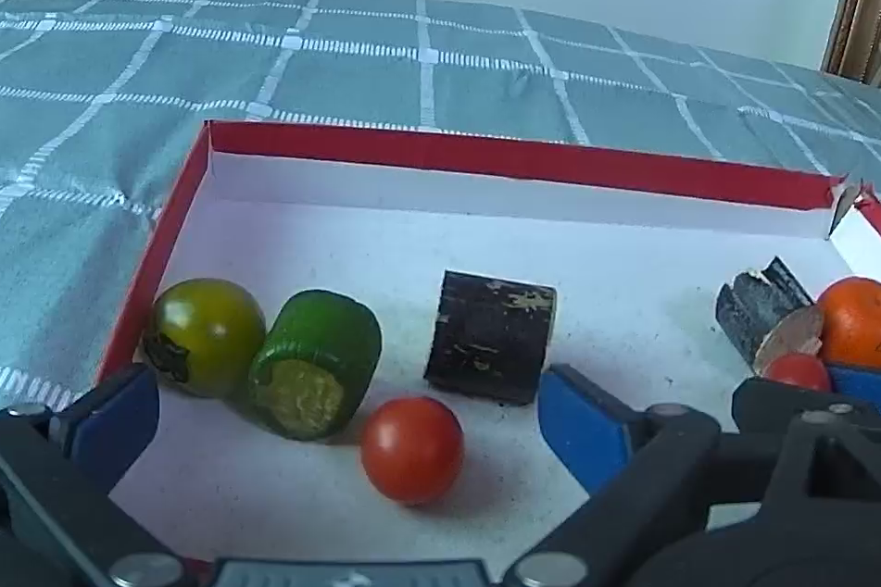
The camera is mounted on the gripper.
Query: Two claims: the red tomato at <413, 436> is to the left of the yellow-green fruit at <207, 328>, or the red tomato at <413, 436> is to the right of the yellow-green fruit at <207, 328>, from the camera's view. Which direction appears in the false claim: right or left?
1. right
2. left
Result: 2
Query: Between saying the yellow-green fruit at <207, 328> is on the photo's right and saying it is on the photo's left, which is the mistake, the first or the second?
1. the first
2. the second
Result: 1
